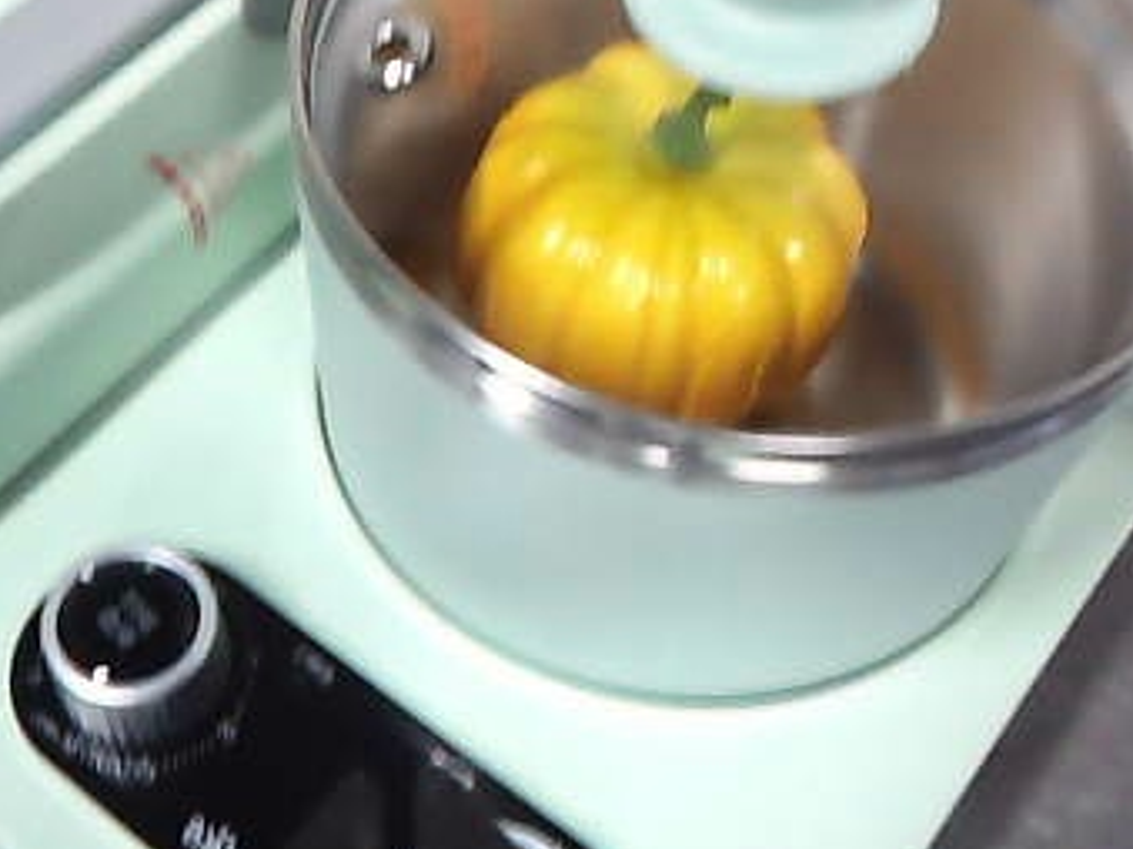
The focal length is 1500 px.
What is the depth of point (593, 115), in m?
0.305
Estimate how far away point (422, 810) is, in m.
0.112
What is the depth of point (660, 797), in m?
0.281
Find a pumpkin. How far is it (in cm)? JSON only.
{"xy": [666, 228], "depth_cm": 28.8}
